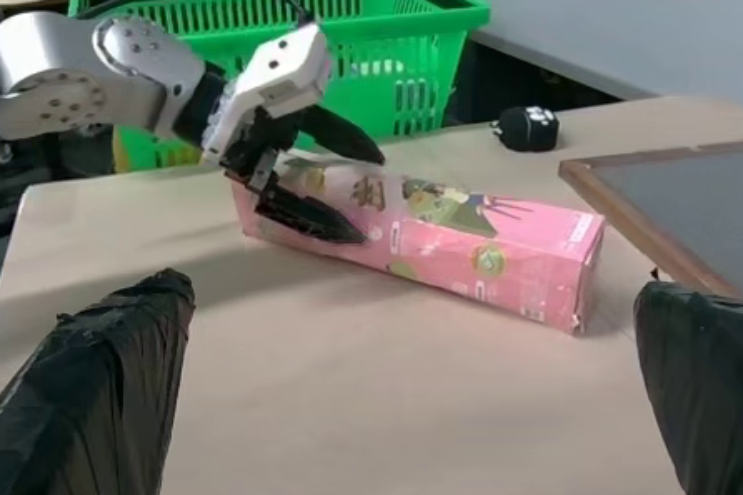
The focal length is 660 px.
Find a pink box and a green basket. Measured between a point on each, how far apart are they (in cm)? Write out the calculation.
Pink box: pixel (520, 255), depth ~ 37.8 cm
Green basket: pixel (405, 89), depth ~ 65.5 cm
Gap in the image plane ~ 16.6 cm
Depth gap = 65.5 - 37.8 = 27.7 cm
Total distance = sqrt(gap in the image plane**2 + depth gap**2) = sqrt(16.6**2 + 27.7**2) = 32.3 cm
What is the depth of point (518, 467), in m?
0.310
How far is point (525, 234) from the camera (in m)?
0.383
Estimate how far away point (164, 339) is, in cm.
9.0
